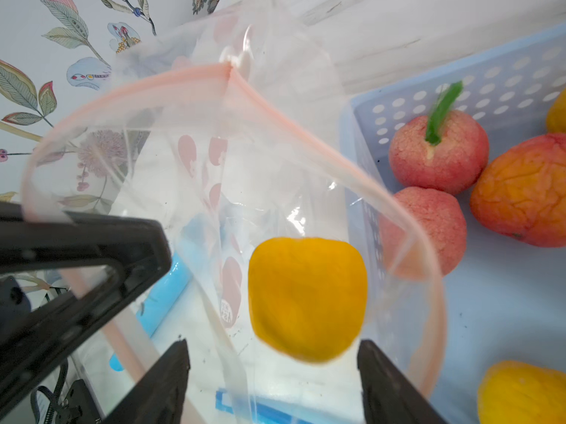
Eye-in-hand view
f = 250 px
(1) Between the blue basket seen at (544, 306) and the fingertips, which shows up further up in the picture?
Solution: the blue basket seen at (544, 306)
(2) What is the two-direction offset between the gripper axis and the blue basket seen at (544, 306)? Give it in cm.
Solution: 18.9 to the right, 4.4 down
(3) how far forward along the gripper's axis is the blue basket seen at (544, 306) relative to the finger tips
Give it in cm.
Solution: 6.8
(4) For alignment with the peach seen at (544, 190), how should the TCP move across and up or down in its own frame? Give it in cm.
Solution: 16.5 to the right, 3.2 up
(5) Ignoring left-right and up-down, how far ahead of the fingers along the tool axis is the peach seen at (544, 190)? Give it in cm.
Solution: 8.0
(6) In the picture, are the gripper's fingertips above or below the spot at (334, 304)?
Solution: below
